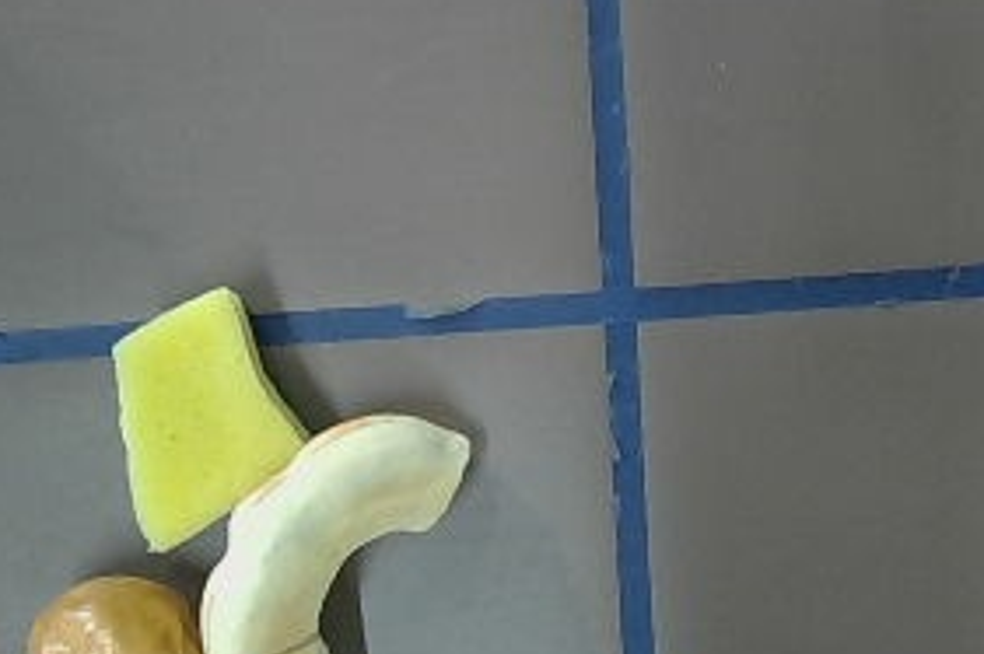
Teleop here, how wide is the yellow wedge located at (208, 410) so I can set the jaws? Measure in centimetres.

It's about 4.9 cm across.

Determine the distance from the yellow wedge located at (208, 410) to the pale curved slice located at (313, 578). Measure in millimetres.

Close to 62 mm.

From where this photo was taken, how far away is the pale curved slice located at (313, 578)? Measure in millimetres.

Depth: 475 mm.

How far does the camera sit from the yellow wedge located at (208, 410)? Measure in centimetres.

Looks like 48.8 cm.

